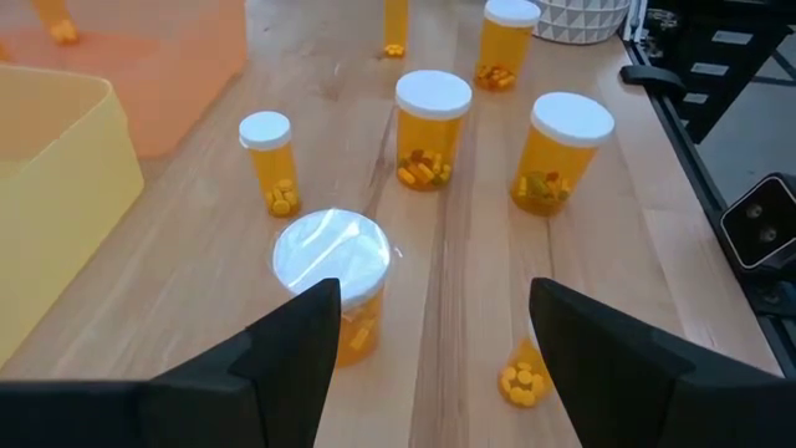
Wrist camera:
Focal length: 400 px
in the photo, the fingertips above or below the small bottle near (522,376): above
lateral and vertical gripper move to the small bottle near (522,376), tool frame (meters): right: 0.046 / down: 0.073
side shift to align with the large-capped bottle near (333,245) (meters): left: 0.036
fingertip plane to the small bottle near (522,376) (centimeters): 5.5
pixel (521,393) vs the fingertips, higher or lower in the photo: lower
